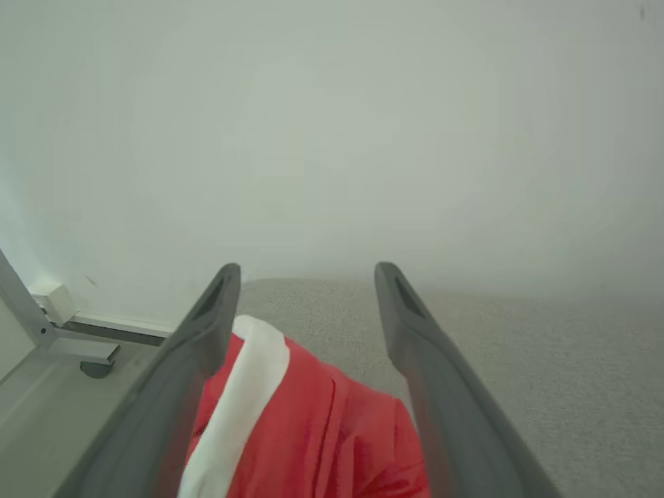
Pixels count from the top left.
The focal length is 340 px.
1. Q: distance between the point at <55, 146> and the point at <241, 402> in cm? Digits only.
61.2
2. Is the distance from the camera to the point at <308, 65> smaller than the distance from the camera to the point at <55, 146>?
yes
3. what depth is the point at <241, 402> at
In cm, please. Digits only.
13.7
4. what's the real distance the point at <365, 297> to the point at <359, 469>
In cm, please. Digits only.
21.1
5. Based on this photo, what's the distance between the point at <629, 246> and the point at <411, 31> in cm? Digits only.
36.2
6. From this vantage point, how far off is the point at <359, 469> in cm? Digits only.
15.9
